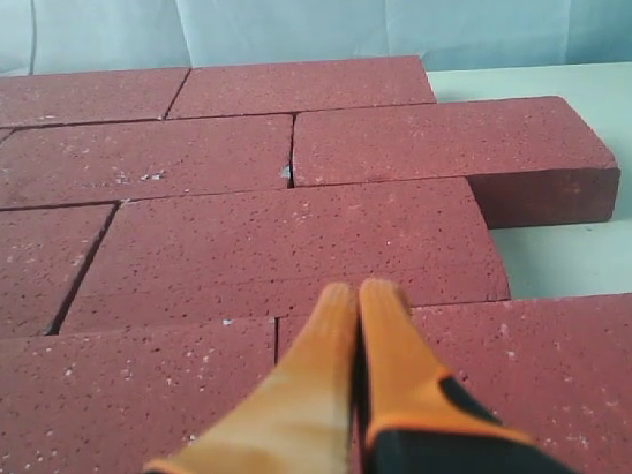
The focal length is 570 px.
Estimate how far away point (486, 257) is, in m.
0.327
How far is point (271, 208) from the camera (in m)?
0.375
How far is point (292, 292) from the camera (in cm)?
31.0
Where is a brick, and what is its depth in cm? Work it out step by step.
Position in the image: (539, 167)
Edge pixels: (294, 175), (613, 156)
Apparent size = √((613 - 294)² + (175 - 156)²) = 320 px
Physical size ≈ 23.1 cm
Distance from the camera = focal length × physical size / apparent size = 570 × 23.1 / 320 = 41.1 cm
